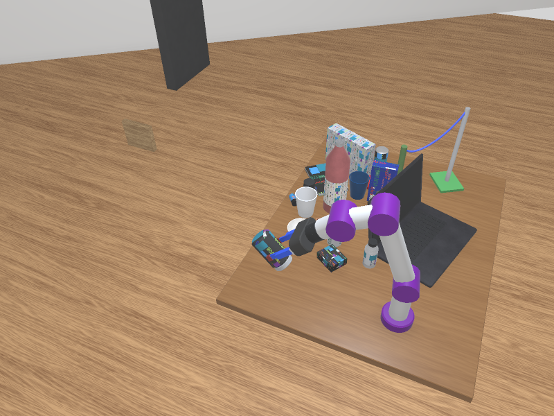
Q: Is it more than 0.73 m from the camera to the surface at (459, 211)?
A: Yep
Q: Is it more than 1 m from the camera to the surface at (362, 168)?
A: Yep
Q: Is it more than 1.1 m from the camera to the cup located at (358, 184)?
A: Yep
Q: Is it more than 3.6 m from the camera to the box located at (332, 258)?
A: Nope
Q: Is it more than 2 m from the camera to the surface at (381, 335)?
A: Nope
